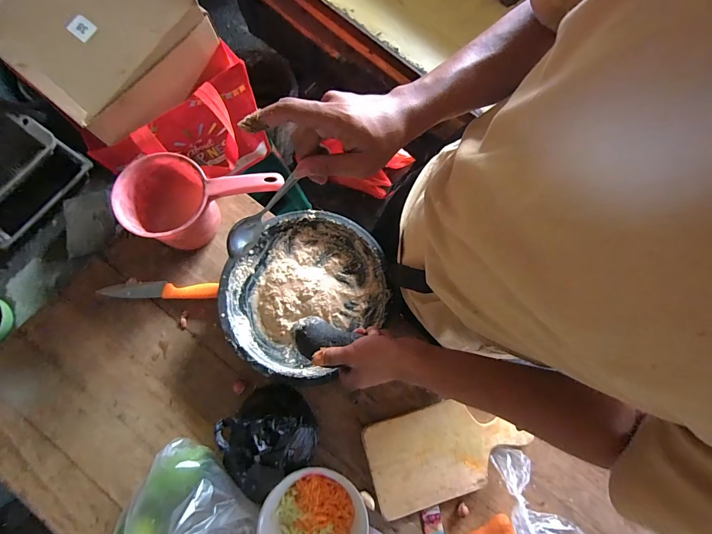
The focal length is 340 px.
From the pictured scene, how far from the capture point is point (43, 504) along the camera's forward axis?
51.9 cm

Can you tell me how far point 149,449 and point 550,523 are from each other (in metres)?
0.661

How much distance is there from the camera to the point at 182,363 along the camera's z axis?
58.4cm

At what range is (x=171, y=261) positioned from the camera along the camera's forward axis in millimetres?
630

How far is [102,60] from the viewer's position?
1.648 ft

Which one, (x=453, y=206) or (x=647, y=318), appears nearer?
(x=647, y=318)

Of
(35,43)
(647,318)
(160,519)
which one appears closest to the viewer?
(647,318)

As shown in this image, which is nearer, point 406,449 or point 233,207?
point 406,449

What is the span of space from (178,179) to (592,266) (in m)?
0.635

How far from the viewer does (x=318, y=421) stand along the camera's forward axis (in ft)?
1.881

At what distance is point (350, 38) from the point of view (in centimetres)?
81.1

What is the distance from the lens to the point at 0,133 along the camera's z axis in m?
1.230

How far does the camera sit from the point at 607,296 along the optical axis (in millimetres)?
195

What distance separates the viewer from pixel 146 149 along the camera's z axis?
1.749 feet

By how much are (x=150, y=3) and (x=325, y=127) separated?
43.8cm

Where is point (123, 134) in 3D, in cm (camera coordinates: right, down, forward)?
(-37.1, -21.0, 53.8)

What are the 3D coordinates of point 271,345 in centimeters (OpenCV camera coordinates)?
(-14.2, 13.1, 57.2)

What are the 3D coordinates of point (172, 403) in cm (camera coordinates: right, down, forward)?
(-30.7, 22.8, 56.9)

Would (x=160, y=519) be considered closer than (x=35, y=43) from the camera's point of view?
Yes

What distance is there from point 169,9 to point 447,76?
1.436ft

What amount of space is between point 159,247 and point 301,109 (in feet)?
1.566

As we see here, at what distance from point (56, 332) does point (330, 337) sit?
47.4 cm

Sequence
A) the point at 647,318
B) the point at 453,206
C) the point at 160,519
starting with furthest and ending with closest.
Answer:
1. the point at 160,519
2. the point at 453,206
3. the point at 647,318
